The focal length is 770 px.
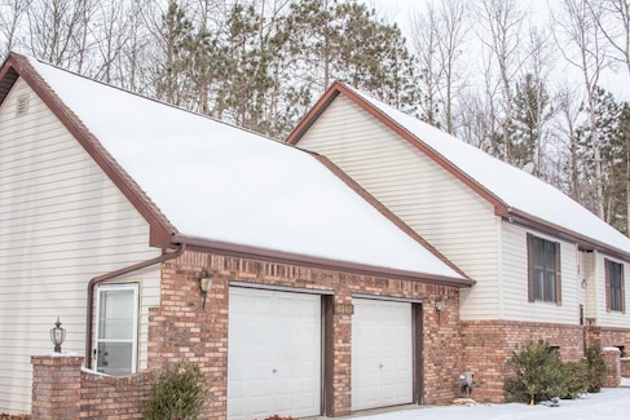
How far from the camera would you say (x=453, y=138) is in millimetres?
24730

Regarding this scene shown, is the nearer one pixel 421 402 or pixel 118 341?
pixel 118 341

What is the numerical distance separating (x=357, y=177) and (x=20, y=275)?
955cm

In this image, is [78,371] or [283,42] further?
[283,42]

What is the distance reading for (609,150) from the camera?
47.0 meters

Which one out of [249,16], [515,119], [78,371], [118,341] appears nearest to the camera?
[78,371]

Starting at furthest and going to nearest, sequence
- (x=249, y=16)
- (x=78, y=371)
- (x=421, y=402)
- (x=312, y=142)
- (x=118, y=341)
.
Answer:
(x=249, y=16) > (x=312, y=142) > (x=421, y=402) > (x=118, y=341) > (x=78, y=371)

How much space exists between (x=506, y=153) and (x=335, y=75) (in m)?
11.4

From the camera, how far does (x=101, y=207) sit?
38.6 ft

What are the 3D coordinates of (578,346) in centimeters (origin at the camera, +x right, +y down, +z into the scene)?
(717, 373, 2107)

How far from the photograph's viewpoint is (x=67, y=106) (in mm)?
12559

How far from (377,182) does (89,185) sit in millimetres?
9105

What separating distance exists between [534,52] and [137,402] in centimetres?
3589

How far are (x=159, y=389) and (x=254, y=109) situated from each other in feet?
70.6

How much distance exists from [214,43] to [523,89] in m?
20.2

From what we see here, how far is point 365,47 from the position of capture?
33.1 meters

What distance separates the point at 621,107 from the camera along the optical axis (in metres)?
46.9

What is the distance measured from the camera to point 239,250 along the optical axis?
1137cm

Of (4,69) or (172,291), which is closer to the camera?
(172,291)

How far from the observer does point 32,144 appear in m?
13.2

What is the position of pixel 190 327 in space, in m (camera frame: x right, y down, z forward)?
(-1.78, 1.69, 10.97)

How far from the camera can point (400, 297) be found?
1576cm

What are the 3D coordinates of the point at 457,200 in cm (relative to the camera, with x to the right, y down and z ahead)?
(331, -21, 1808)
